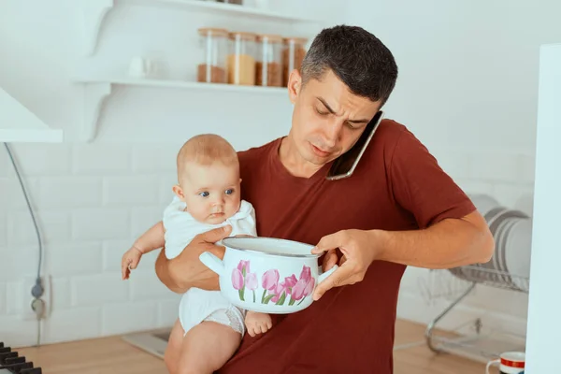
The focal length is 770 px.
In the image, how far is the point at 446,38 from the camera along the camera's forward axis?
9.07 feet

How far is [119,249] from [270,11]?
103 centimetres

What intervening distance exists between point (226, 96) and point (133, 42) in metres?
0.42

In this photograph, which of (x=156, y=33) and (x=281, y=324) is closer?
(x=281, y=324)

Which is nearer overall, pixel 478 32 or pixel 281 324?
pixel 281 324

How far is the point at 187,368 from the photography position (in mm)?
1419

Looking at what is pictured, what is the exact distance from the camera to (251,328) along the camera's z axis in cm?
141

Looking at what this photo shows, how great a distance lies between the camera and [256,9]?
9.18 feet

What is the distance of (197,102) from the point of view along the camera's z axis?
283cm

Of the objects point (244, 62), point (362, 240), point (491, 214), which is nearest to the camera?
point (362, 240)

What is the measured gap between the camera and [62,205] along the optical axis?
2.51 meters

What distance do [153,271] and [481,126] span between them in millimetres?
1245

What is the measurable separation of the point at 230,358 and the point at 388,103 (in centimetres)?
173

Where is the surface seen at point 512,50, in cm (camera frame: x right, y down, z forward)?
(77, -45, 254)

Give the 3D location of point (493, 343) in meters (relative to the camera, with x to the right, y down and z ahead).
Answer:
(0.70, 0.52, 2.54)

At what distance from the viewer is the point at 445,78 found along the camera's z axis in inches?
109

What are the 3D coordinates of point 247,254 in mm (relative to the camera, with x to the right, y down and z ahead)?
(-49, 100, 1142)

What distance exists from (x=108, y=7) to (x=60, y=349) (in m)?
1.09

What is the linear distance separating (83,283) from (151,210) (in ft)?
1.13

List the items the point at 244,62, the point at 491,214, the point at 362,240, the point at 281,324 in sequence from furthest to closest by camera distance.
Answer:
the point at 244,62
the point at 491,214
the point at 281,324
the point at 362,240

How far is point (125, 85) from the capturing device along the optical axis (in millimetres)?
2623

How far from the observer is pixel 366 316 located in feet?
4.74
